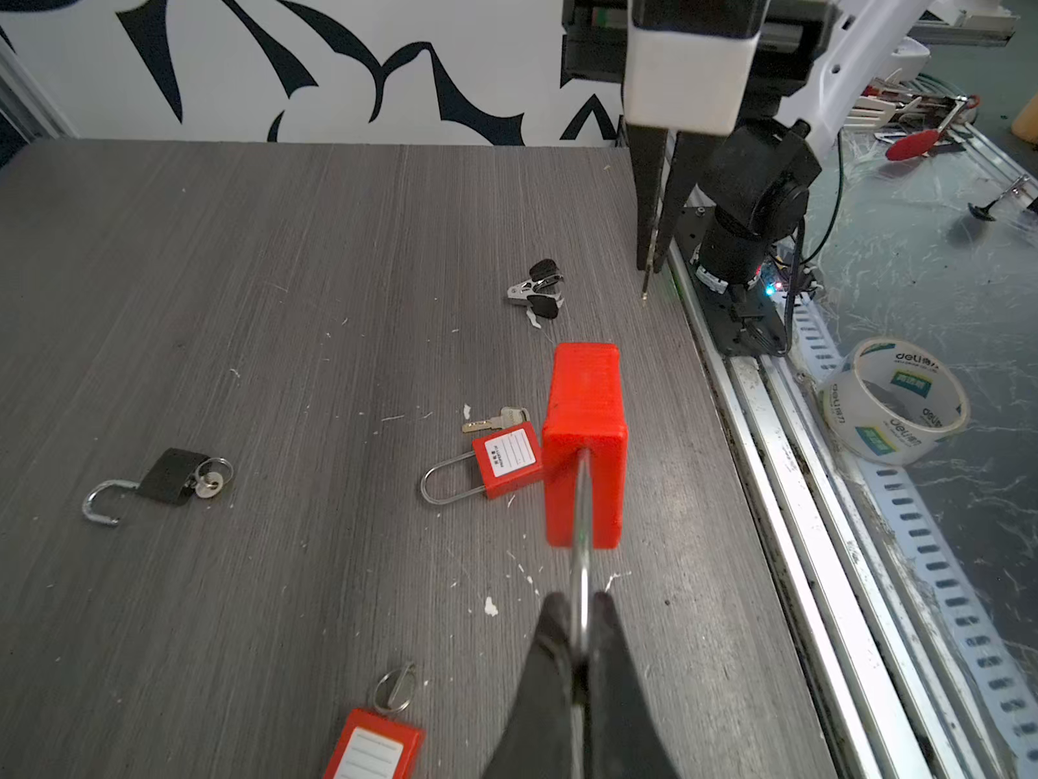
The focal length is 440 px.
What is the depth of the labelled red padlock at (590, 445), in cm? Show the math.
Physical size ≈ 2.0 cm
Opposite edges: (542, 445), (627, 445)
Size in the image = 627 − 542 = 85 px
Distance = focal length × physical size ÷ size in the image = 440 × 2.0 ÷ 85 = 10.4 cm
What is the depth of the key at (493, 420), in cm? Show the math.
Physical size ≈ 5.2 cm
Opposite edges: (463, 430), (526, 411)
Size in the image = √((526 − 463)² + (430 − 411)²) = 66 px
Distance = focal length × physical size ÷ size in the image = 440 × 5.2 ÷ 66 = 34.7 cm
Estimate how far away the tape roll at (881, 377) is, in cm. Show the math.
Physical size ≈ 10.0 cm
Opposite edges: (853, 451), (935, 358)
Size in the image = √((935 − 853)² + (451 − 358)²) = 124 px
Distance = focal length × physical size ÷ size in the image = 440 × 10.0 ÷ 124 = 35.5 cm
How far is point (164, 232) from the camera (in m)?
0.436
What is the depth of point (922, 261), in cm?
50.1
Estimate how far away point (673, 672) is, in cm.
26.6
